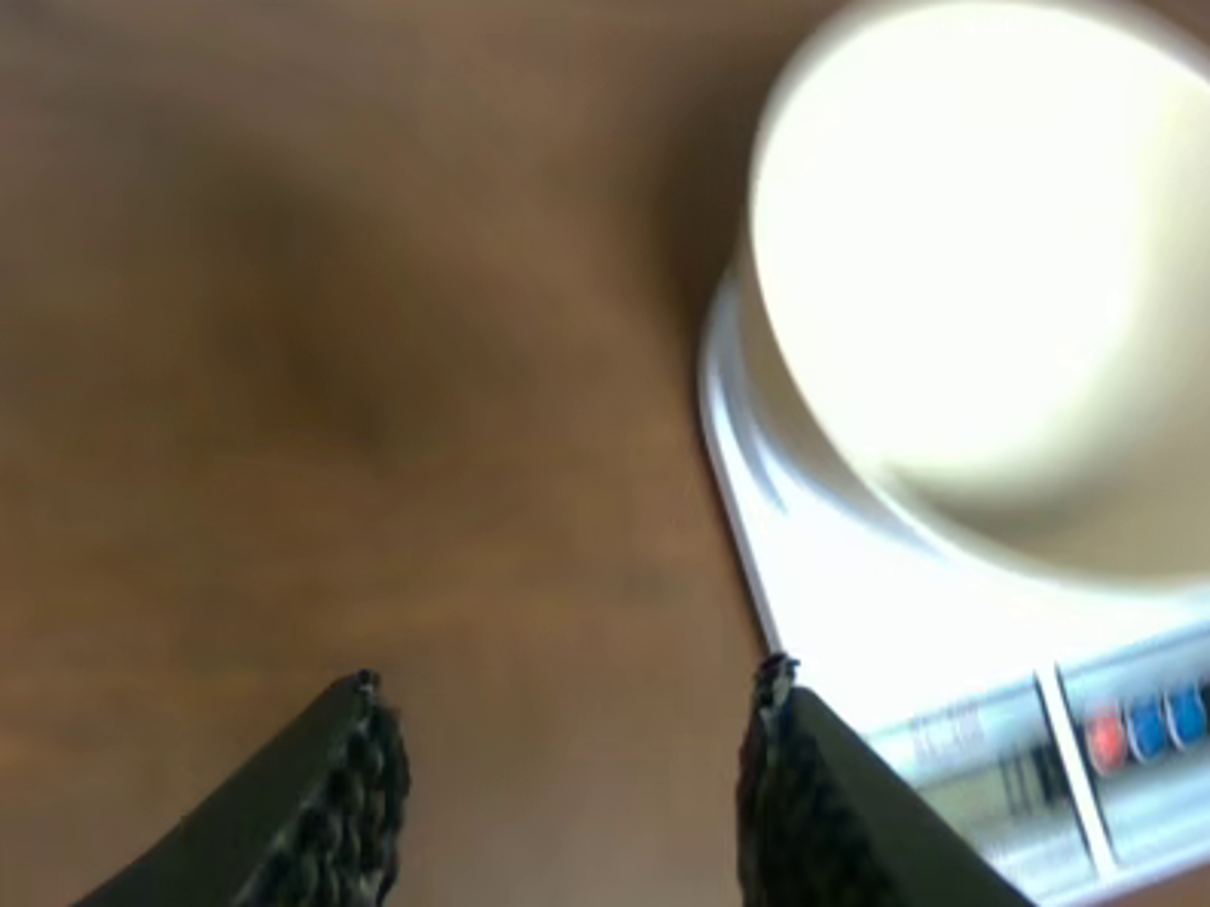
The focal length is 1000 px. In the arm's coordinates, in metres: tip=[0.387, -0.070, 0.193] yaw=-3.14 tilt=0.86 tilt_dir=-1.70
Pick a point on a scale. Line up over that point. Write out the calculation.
Scale: pixel (1070, 713)
Going straight down, the gripper lands at: (462, 781)
Offset right in the image ~ 0.176 m
Offset up in the image ~ 0.022 m
Image right, in the arm's axes = (cos(yaw), sin(yaw)) = (cos(-3.14), sin(-3.14)) = (-1.000, -0.002)
Image up, in the arm's axes = (-sin(yaw), cos(yaw)) = (0.002, -1.000)
Move = offset right * image right + offset up * image up = 0.176 * (-1.000, -0.002) + 0.022 * (0.002, -1.000) = (-0.176, -0.022) m
Target = tip + move = (0.387, -0.070) + (-0.176, -0.022) = (0.211, -0.092) m
Length of the move = sqrt((-0.176)**2 + (-0.022)**2) = 0.177 m
Lined up before the move (within 0.02 m)? 0.177 >= 0.02, so no
